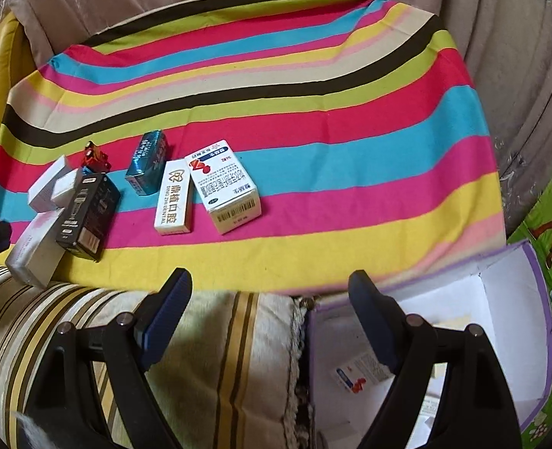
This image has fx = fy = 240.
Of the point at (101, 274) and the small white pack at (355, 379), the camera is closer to the small white pack at (355, 379).
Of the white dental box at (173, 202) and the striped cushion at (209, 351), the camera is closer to the striped cushion.
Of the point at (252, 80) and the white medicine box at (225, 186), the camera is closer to the white medicine box at (225, 186).
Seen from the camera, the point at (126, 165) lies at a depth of 24.8 centimeters.
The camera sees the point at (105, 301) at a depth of 13.7 centimeters.
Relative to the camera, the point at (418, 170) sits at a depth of 20.5 centimeters.
